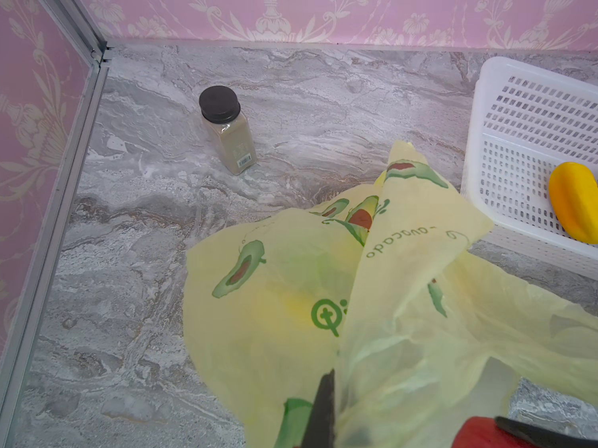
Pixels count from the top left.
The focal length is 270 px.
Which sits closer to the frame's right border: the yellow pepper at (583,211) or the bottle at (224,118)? the yellow pepper
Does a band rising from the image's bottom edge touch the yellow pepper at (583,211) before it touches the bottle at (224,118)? yes
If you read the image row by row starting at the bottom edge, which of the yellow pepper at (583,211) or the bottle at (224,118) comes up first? the yellow pepper
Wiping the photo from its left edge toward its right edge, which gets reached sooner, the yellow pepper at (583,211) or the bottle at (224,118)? the bottle
